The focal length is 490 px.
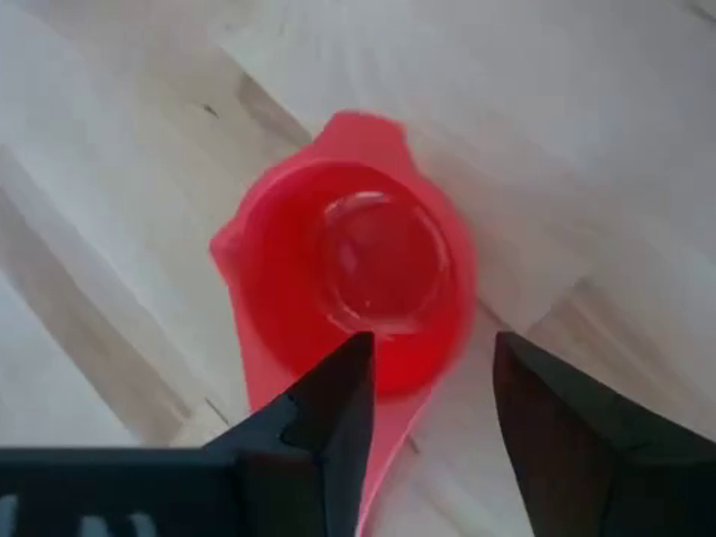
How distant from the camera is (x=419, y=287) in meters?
0.134

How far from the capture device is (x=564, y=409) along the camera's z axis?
6.9 cm

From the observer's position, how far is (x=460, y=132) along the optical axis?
0.431ft

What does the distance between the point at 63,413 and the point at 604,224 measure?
0.690 ft

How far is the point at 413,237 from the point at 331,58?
0.060 meters

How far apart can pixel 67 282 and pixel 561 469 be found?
0.623 feet

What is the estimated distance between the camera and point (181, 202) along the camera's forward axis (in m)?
0.170

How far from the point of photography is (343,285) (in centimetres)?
13.9

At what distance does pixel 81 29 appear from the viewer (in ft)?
0.593

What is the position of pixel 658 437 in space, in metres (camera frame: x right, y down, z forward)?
(0.039, 0.022, 0.059)

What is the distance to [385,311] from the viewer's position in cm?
13.7

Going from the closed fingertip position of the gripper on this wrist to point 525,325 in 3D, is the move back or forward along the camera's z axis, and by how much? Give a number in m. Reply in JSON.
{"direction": "forward", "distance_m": 0.020}

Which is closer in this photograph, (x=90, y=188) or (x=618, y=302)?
(x=618, y=302)

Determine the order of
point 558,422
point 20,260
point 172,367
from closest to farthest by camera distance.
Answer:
point 558,422 → point 172,367 → point 20,260

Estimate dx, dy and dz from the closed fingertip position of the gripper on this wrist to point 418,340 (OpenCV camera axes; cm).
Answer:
(-0.1, 0.1, 2.4)

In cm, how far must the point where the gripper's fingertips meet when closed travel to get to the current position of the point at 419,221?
3.9

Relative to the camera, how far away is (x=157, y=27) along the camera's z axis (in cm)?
16.8

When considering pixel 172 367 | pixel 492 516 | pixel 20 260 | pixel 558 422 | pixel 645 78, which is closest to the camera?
pixel 558 422

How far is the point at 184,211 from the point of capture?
16.9 cm

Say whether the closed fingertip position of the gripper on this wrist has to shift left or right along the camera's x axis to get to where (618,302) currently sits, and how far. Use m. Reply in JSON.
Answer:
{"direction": "right", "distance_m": 0.048}

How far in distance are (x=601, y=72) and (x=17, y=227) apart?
21.7cm

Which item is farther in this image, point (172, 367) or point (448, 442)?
point (172, 367)

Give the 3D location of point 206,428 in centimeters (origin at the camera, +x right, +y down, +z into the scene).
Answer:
(-5.3, 5.6, 17.3)

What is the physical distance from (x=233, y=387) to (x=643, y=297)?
128mm

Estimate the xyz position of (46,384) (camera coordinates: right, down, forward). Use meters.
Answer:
(-0.126, 0.047, 0.203)

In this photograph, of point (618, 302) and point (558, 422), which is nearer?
point (558, 422)

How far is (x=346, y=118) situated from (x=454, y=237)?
0.046 meters
